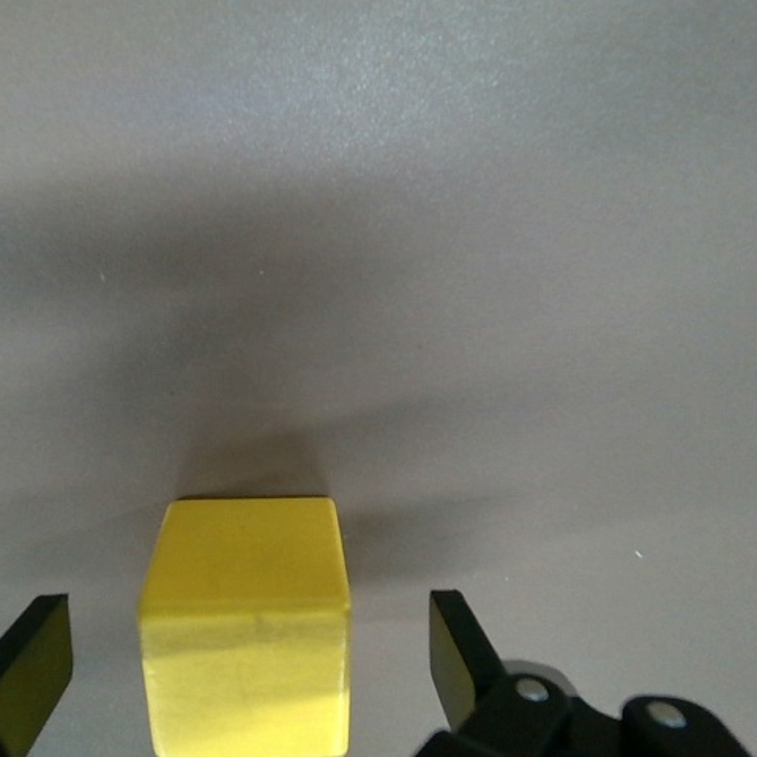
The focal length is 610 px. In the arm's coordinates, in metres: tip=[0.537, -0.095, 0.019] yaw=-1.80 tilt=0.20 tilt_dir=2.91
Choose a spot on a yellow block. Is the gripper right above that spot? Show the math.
Yellow block: at (246, 623)
Spot straight below the gripper: (250, 603)
Gap right in the image ≈ 0.000 m
Gap up in the image ≈ 0.012 m, ignoring height (the point only appears below the landing spot because of the viewpoint)
Image right, in the arm's axes = (cos(yaw), sin(yaw)) = (cos(-1.80), sin(-1.80)) = (-0.227, -0.974)
Image up, in the arm's axes = (-sin(yaw), cos(yaw)) = (0.974, -0.227)
Move = gap right × image right + gap up × image up = 0.000 × (-0.227, -0.974) + 0.012 × (0.974, -0.227) = (0.012, -0.003) m
New position = tip + move = (0.537, -0.095) + (0.012, -0.003) = (0.549, -0.098) m
Distance to move = √(0.012² + (-0.003)²) = 0.012 m
Lined up (within 0.02 m)? 0.012 < 0.02, so yes
